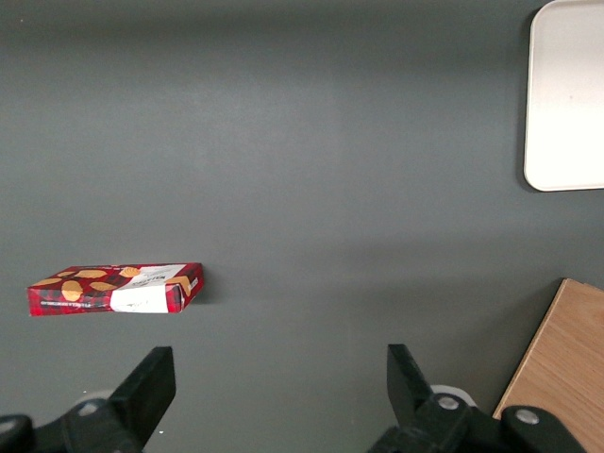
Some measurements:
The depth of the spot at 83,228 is 22.7 inches.
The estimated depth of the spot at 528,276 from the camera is 22.7 inches.
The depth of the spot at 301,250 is 22.8 inches.
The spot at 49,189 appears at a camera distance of 22.3 inches.
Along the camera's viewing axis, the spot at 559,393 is 19.9 inches out.
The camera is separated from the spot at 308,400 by 24.3 inches.
